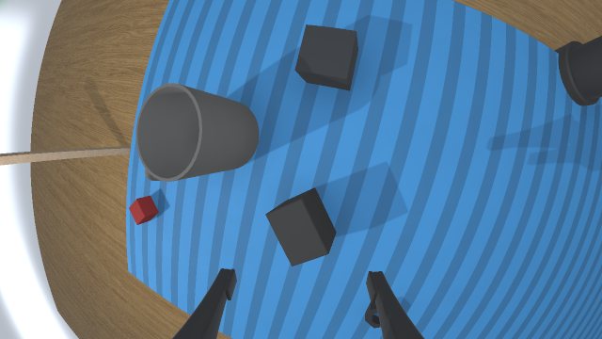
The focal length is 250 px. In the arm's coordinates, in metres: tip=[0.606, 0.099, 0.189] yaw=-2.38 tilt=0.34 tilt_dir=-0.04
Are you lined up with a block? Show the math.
Block: pixel (303, 227)
Going straight down, the gripper lands at: (333, 213)
Offset right in the image ≈ -0.020 m
Offset up in the image ≈ 0.002 m
Image right, in the arm's axes = (cos(yaw), sin(yaw)) = (cos(-2.38), sin(-2.38)) = (-0.724, -0.690)
Image up, in the arm's axes = (-sin(yaw), cos(yaw)) = (0.690, -0.724)
Move = offset right * image right + offset up * image up = -0.020 * (-0.724, -0.690) + 0.002 * (0.690, -0.724) = (0.016, 0.012) m
Goal = tip + move = (0.606, 0.099) + (0.016, 0.012) = (0.622, 0.111) m
Distance to move = sqrt(0.016^2 + 0.012^2) = 0.02000 m
Lined up (within 0.02 m)? 0.02000 >= 0.02, so no
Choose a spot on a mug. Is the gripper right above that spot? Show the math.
Mug: pixel (180, 132)
Going straight down, the gripper lands at: (333, 213)
Offset right in the image ≈ -0.175 m
Offset up in the image ≈ 0.092 m
Image right, in the arm's axes = (cos(yaw), sin(yaw)) = (cos(-2.38), sin(-2.38)) = (-0.724, -0.690)
Image up, in the arm's axes = (-sin(yaw), cos(yaw)) = (0.690, -0.724)
Move = offset right * image right + offset up * image up = -0.175 * (-0.724, -0.690) + 0.092 * (0.690, -0.724) = (0.190, 0.054) m
Goal = tip + move = (0.606, 0.099) + (0.190, 0.054) = (0.796, 0.153) m
Distance to move = sqrt(0.190^2 + 0.054^2) = 0.198 m
Lined up (within 0.02 m)? 0.198 >= 0.02, so no
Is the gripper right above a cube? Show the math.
Cube: pixel (327, 56)
Going straight down, the gripper lands at: (333, 213)
Offset right in the image ≈ -0.002 m
Offset up in the image ≈ 0.158 m
Image right, in the arm's axes = (cos(yaw), sin(yaw)) = (cos(-2.38), sin(-2.38)) = (-0.724, -0.690)
Image up, in the arm's axes = (-sin(yaw), cos(yaw)) = (0.690, -0.724)
Move = offset right * image right + offset up * image up = -0.002 * (-0.724, -0.690) + 0.158 * (0.690, -0.724) = (0.110, -0.113) m
Goal = tip + move = (0.606, 0.099) + (0.110, -0.113) = (0.716, -0.014) m
Distance to move = sqrt(0.110^2 + (-0.113)^2) = 0.158 m
Lined up (within 0.02 m)? 0.158 >= 0.02, so no
